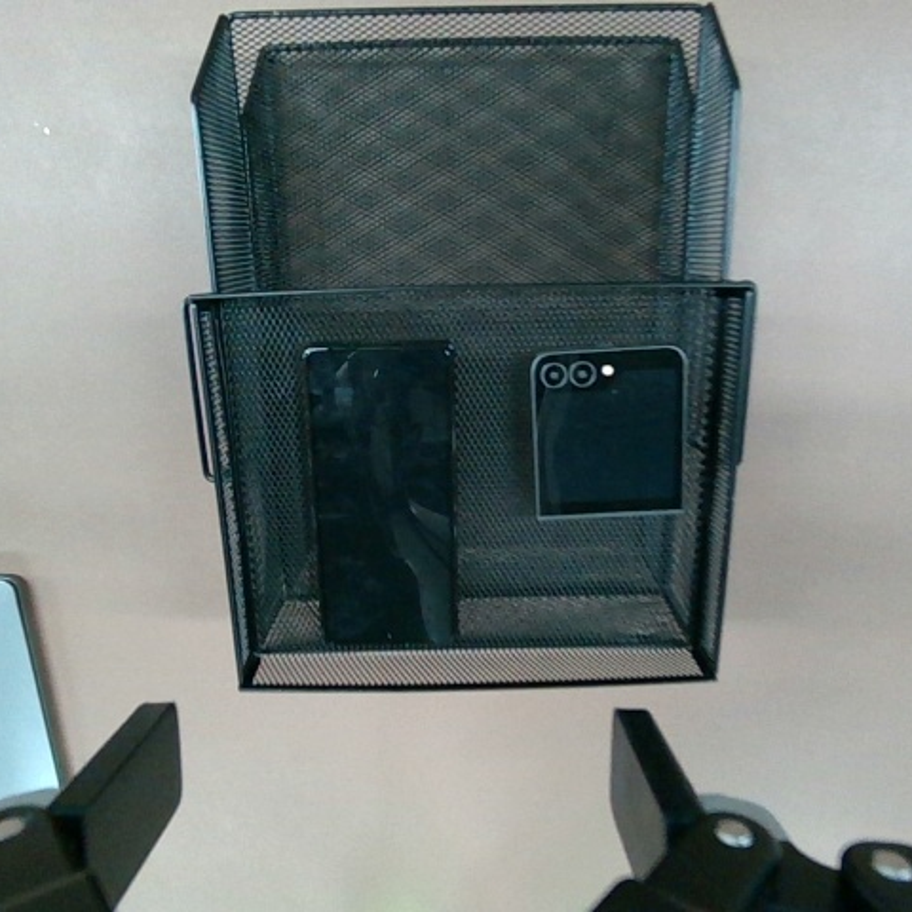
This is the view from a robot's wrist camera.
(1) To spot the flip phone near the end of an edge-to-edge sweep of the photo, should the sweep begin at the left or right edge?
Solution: Left.
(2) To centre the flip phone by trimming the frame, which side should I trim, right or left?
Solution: Left.
